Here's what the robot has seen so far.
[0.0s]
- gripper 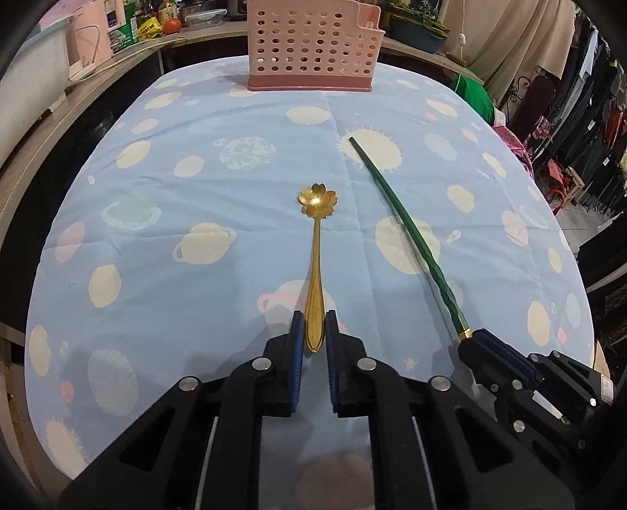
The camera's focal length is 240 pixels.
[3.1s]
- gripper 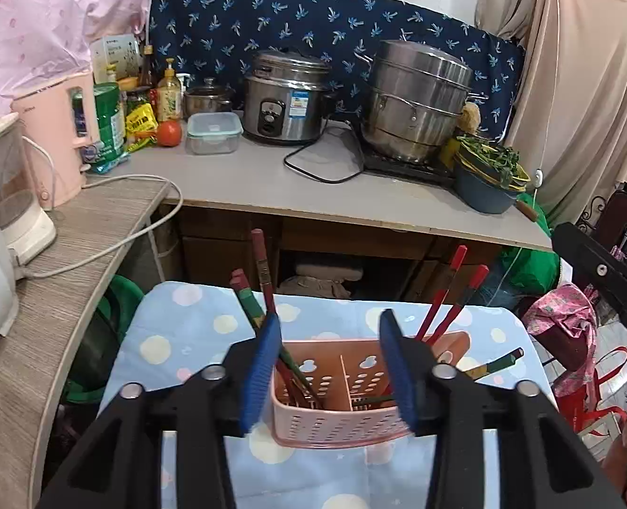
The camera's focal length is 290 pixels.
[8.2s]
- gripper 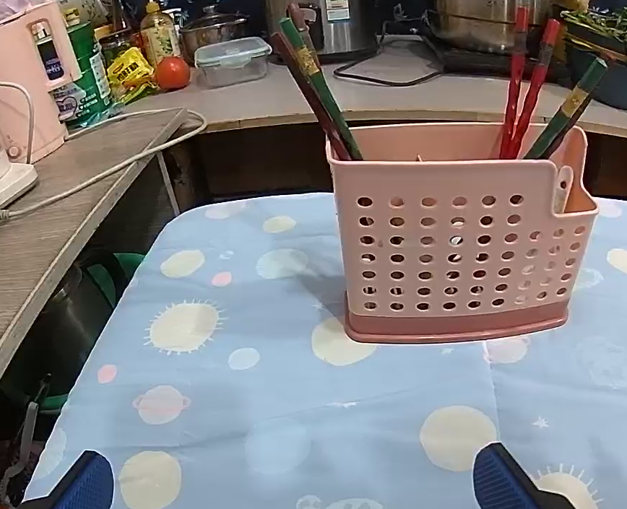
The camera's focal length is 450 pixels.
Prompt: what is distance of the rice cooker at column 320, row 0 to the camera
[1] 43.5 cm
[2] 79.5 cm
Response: [2]

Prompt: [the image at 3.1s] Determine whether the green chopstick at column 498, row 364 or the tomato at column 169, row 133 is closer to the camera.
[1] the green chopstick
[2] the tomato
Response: [1]

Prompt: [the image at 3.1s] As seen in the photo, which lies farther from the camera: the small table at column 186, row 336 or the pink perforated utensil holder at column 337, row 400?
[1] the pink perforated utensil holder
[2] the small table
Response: [2]

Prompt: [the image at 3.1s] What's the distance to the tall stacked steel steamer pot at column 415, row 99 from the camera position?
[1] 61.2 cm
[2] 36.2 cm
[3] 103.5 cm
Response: [1]

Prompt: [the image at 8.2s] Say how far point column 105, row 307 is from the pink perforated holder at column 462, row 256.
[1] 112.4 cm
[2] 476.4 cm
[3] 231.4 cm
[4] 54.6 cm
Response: [4]

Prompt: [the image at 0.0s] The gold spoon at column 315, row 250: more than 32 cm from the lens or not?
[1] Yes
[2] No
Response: [2]

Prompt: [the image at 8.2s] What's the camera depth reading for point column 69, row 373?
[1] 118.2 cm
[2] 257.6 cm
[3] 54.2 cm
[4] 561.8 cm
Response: [3]

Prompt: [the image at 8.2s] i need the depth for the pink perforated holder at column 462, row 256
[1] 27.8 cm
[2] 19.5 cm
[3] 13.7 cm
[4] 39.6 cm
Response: [1]

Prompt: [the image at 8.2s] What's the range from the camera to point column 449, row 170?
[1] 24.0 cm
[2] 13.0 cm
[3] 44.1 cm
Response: [1]

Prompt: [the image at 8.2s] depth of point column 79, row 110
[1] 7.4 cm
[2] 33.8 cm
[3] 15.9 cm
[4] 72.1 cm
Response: [4]

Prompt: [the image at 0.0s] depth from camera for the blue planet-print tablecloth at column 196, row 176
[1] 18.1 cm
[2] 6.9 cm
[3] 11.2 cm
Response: [1]

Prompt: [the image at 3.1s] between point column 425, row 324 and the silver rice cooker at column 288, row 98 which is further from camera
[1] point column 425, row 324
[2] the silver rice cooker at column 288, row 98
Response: [2]

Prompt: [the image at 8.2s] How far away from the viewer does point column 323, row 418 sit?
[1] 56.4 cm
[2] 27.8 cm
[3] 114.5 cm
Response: [2]

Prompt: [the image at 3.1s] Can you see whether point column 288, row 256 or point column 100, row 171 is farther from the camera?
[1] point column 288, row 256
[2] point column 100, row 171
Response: [1]

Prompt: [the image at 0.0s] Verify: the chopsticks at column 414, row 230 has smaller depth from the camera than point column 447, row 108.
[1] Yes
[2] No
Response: [1]

